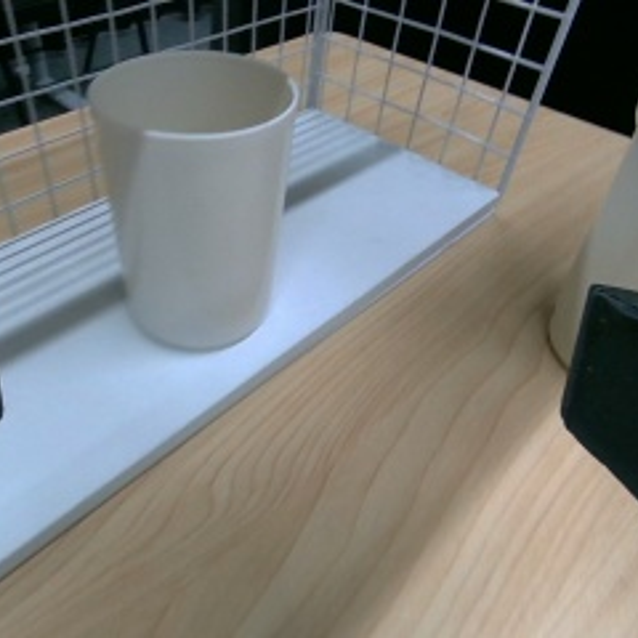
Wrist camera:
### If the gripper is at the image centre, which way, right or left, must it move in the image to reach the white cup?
left

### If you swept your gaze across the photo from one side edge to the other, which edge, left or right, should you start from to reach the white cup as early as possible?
left

